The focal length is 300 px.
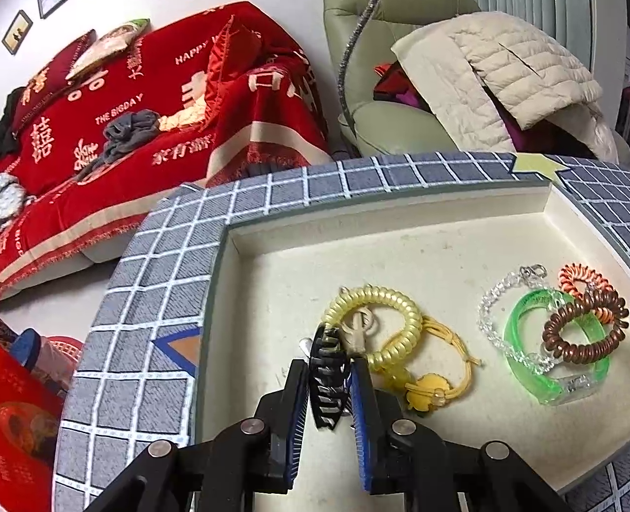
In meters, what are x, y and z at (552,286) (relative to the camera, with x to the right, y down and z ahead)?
(0.169, 0.016, 0.169)

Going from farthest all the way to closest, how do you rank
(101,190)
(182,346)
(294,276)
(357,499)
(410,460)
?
(101,190) > (294,276) > (182,346) > (357,499) > (410,460)

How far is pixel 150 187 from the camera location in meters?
0.84

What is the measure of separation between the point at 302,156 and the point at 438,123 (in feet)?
1.23

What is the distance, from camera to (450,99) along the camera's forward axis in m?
0.53

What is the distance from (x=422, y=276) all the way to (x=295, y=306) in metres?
0.09

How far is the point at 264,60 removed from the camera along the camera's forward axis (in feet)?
3.37

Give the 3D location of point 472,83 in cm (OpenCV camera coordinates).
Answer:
(30.7, -36.0, 48.3)

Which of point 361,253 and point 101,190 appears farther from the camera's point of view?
point 101,190

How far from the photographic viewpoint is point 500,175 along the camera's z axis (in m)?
0.29

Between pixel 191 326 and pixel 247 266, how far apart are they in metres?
0.06

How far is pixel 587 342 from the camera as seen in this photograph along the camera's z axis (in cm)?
13.0

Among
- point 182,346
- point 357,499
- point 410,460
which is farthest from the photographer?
point 182,346

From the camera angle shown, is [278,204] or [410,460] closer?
[410,460]

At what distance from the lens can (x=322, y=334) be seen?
12.2 cm

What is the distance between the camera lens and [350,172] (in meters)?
0.32

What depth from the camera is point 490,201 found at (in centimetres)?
22.3

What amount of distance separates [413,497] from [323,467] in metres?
0.08

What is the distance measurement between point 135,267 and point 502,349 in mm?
304

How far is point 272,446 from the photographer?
0.07 m

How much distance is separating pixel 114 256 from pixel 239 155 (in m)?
0.72

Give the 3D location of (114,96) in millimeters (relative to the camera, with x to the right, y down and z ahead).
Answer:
(-1001, -827, 1119)

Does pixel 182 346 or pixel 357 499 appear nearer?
pixel 357 499
